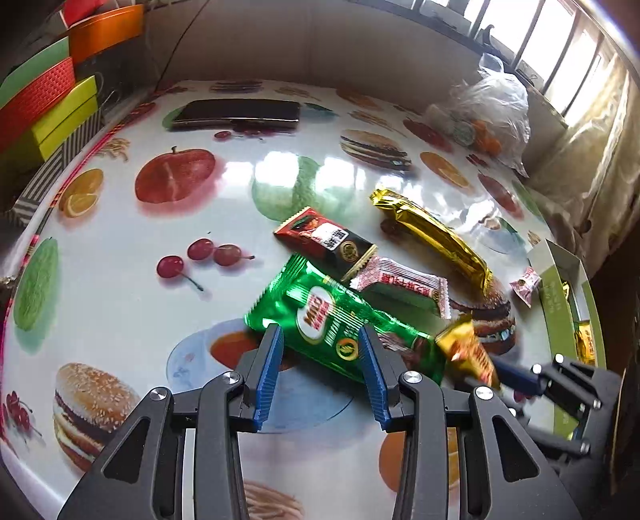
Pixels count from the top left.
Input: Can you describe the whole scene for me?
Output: Several wrapped snacks in green, gold, red and pink packaging lie on a table covered with a shiny, food-printed cloth. Dark gripper jaws with blue pads reach in from the bottom, and a dark phone lies near the far edge. Colourful boxes are stacked at the left, with a clear plastic bag and a bright window at the upper right.
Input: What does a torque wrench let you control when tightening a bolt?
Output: How much turning force is applied
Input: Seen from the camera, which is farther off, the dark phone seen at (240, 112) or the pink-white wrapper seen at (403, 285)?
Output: dark phone
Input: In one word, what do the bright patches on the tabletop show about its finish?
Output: Glossy
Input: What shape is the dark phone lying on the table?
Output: It is a flat rectangle with rounded corners.
